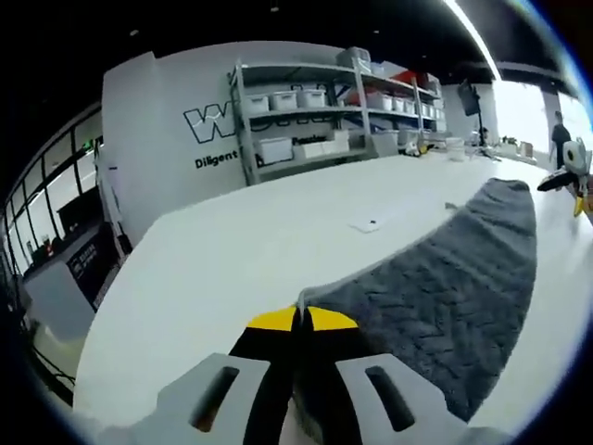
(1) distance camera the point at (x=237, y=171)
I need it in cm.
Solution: 229.9
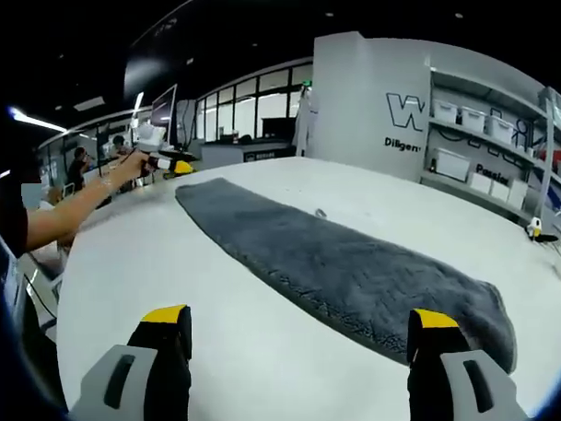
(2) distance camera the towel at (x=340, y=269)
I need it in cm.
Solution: 22.7
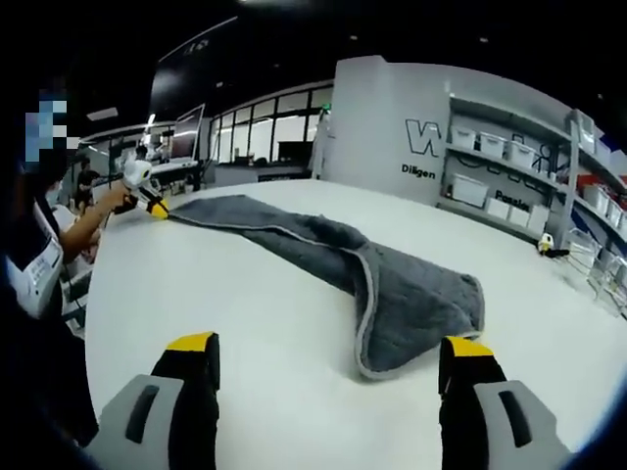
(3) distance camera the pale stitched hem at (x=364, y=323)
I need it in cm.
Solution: 16.9
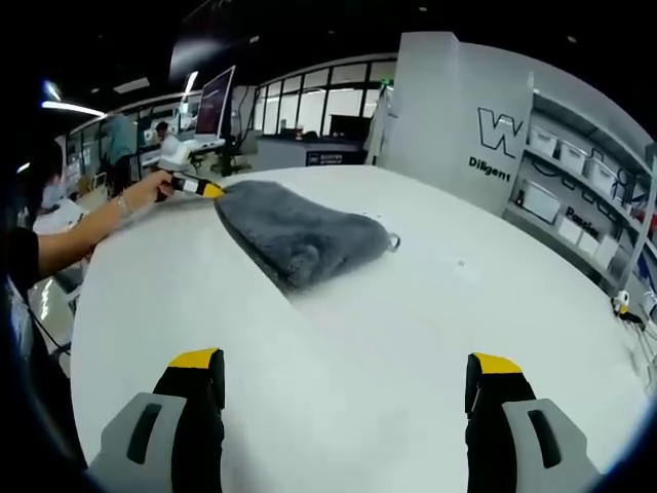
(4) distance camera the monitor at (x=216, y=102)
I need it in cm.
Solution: 47.6
